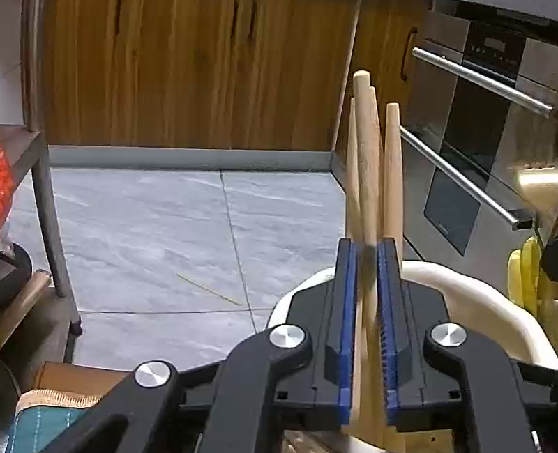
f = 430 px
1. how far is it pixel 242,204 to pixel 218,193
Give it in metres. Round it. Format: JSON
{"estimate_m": 0.11}
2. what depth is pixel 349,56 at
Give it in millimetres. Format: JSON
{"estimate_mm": 1474}
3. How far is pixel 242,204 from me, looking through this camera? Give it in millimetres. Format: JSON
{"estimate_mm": 1460}
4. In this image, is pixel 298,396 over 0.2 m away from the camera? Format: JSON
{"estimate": false}
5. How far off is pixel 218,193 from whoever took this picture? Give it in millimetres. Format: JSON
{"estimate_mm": 1503}
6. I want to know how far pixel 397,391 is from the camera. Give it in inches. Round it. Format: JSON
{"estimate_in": 3}
